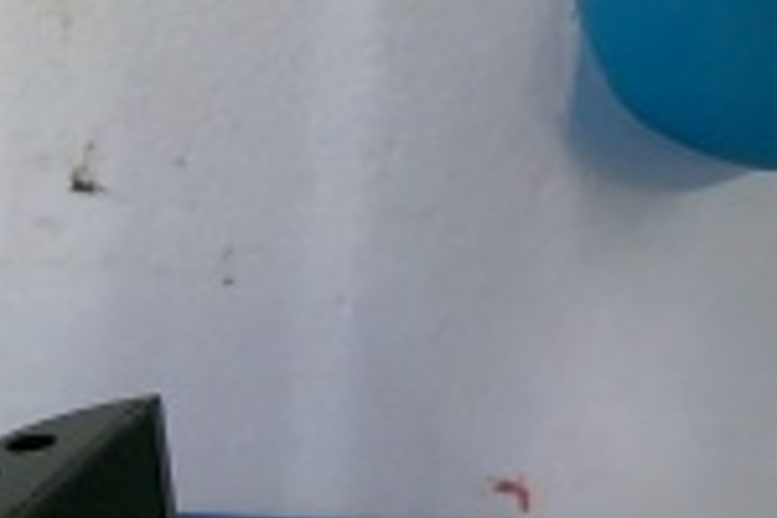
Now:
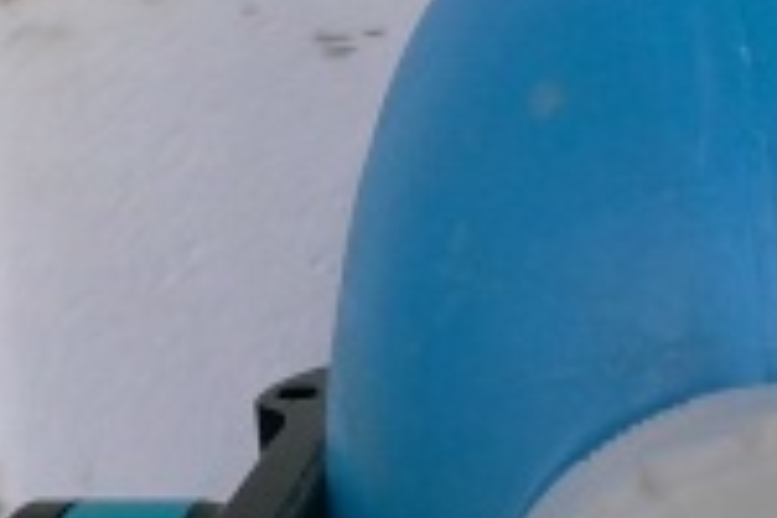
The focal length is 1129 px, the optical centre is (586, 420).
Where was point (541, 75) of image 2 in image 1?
out of view
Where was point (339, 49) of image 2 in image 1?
out of view
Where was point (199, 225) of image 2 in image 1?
out of view
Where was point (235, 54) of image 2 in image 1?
out of view
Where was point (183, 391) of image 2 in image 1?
[283, 80]
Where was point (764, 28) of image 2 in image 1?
out of view
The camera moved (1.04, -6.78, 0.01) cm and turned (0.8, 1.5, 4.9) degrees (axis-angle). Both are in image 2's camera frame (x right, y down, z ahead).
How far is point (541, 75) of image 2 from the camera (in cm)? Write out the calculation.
In image 1: out of view, so can't triangulate
Depth ≈ 8.5 cm
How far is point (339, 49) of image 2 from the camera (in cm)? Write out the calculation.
In image 1: out of view, so can't triangulate
Depth ≈ 27.0 cm
